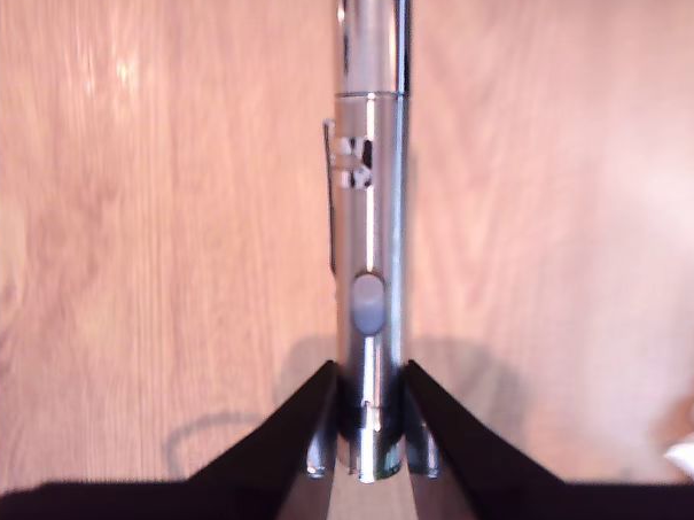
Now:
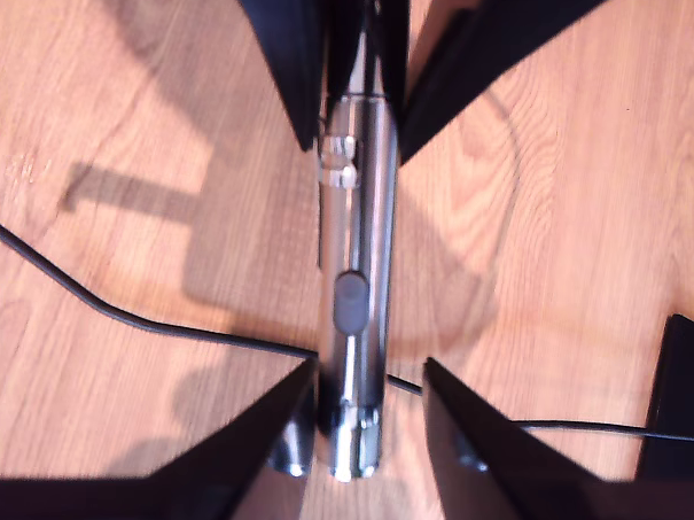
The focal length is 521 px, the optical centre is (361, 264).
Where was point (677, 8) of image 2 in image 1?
out of view
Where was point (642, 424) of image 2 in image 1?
out of view
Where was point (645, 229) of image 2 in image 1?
out of view
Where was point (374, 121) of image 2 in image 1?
moved
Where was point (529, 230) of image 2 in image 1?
out of view
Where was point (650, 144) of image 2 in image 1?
out of view
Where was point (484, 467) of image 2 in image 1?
on the gripper
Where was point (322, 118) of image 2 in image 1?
moved
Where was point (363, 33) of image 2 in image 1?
moved
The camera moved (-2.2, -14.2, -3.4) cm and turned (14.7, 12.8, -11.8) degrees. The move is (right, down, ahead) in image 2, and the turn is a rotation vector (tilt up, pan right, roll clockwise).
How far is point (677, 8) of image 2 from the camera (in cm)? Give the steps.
Match in image 1: out of view, so can't triangulate
Estimated depth ~ 36.3 cm
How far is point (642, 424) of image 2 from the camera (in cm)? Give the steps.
Match in image 1: out of view, so can't triangulate
Estimated depth ~ 31.3 cm
